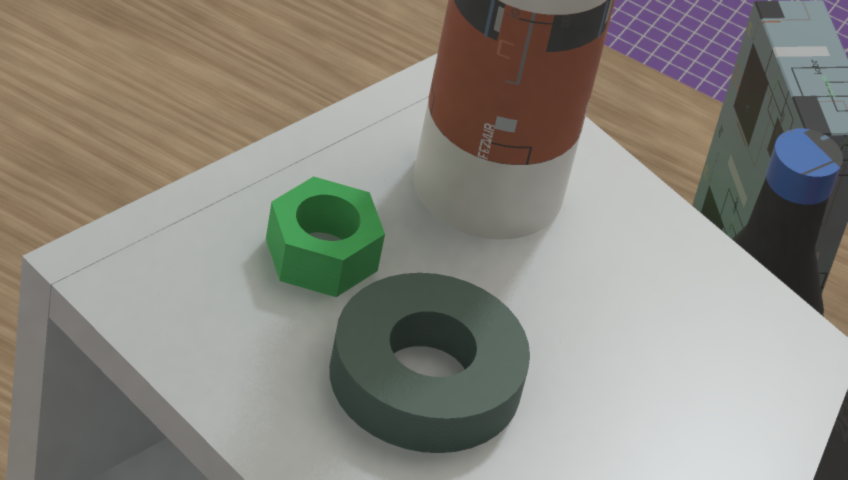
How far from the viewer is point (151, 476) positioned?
117.1 centimetres

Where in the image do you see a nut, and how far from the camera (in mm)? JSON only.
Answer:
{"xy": [328, 217], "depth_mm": 1091}

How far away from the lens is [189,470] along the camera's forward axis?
1.176 meters

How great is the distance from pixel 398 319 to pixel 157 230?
104 mm

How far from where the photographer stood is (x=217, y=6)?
160.9cm

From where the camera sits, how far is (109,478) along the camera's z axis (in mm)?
1167

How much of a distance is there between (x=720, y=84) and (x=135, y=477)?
181.8 centimetres

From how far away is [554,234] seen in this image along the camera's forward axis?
1115mm

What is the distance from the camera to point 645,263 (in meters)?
1.111

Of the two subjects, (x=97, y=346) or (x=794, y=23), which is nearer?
(x=97, y=346)

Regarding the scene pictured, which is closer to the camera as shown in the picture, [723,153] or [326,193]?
[326,193]

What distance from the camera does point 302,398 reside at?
1.036 m

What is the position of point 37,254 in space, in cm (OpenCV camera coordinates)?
(-14.3, 0.5, 106.6)

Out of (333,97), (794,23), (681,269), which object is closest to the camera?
(681,269)

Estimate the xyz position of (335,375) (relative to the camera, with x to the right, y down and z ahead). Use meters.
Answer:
(-0.032, 0.049, 1.035)

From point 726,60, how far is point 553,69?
1923 mm

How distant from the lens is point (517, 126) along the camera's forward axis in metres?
1.066

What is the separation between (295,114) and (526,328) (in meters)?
0.501
